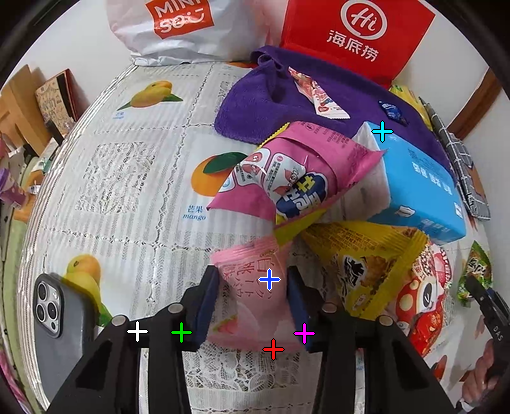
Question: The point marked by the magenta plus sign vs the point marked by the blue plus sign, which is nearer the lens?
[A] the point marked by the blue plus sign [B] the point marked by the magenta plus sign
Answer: [B] the point marked by the magenta plus sign

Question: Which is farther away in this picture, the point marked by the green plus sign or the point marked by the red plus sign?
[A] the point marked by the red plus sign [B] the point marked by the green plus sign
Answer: [A] the point marked by the red plus sign

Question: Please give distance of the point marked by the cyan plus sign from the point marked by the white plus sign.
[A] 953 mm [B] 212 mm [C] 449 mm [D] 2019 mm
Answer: [B] 212 mm

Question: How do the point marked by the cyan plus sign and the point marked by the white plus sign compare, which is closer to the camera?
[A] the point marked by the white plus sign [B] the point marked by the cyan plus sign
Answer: [A] the point marked by the white plus sign

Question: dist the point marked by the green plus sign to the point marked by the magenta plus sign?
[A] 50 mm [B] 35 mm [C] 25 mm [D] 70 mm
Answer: [A] 50 mm

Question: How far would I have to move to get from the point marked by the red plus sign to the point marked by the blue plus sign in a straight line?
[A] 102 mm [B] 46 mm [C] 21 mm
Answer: [B] 46 mm

